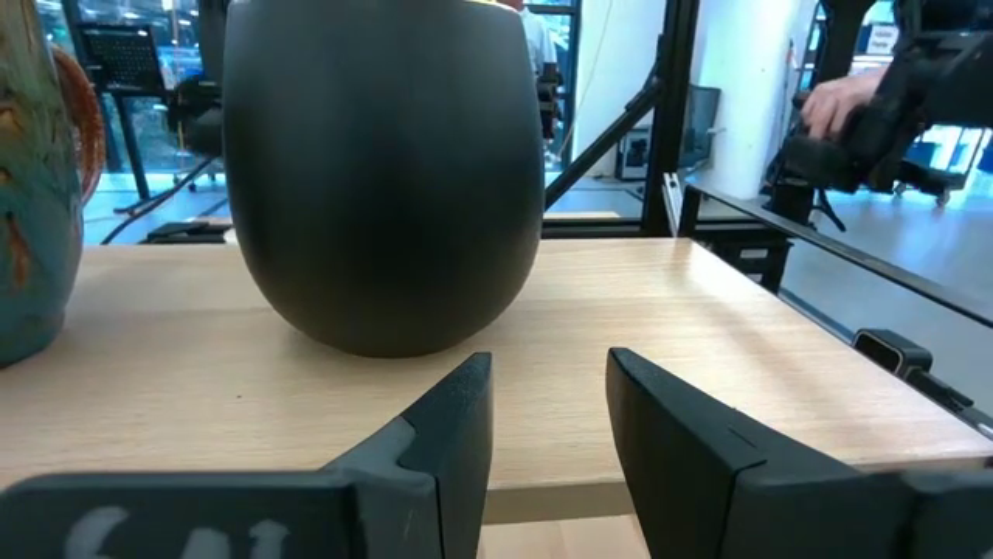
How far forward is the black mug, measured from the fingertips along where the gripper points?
0.041 m
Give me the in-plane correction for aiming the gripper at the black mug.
0.042 m to the left, then 0.037 m up
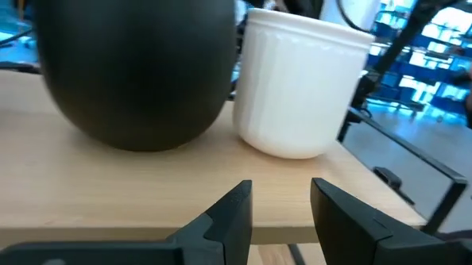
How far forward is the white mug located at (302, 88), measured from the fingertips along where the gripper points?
0.068 m
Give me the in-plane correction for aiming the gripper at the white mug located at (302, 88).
0.018 m to the right, then 0.034 m up
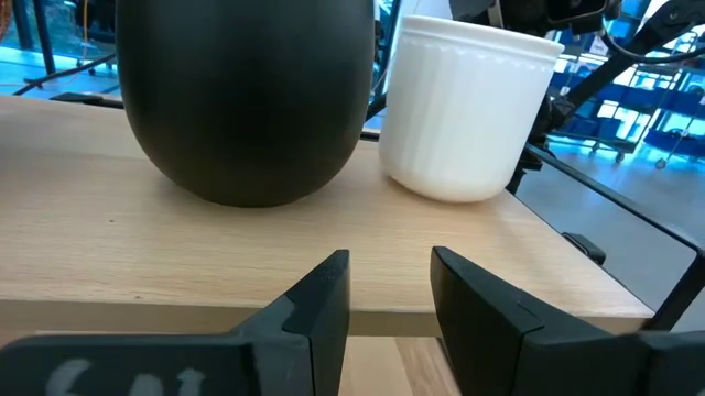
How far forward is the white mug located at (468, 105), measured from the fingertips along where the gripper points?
0.066 m
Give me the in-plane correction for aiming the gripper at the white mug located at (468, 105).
0.039 m to the right, then 0.042 m up
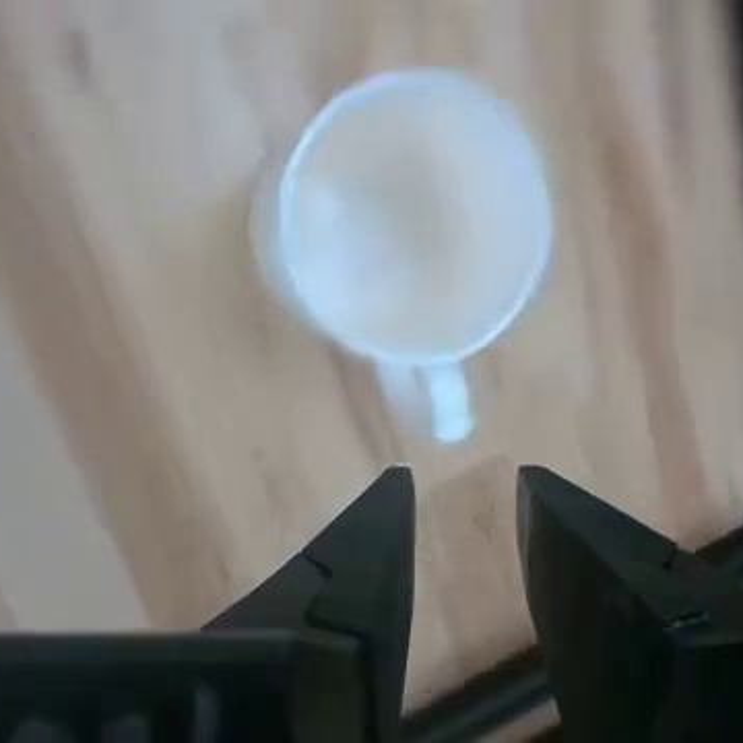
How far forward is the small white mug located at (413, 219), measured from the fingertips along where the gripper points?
0.198 m
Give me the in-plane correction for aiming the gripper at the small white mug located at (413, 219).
0.005 m to the left, then 0.017 m up
